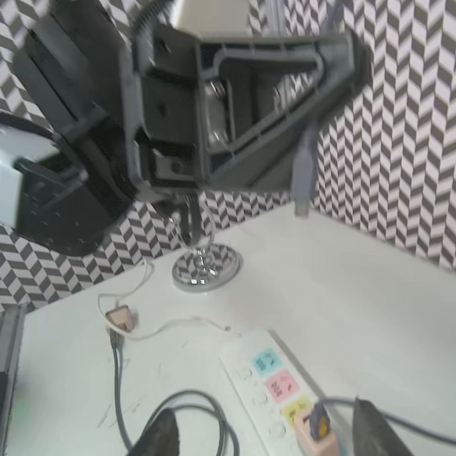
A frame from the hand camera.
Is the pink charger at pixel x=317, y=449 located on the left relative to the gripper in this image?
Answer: no
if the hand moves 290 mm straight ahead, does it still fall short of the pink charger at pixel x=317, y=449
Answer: no
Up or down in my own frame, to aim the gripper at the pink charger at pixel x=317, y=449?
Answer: down
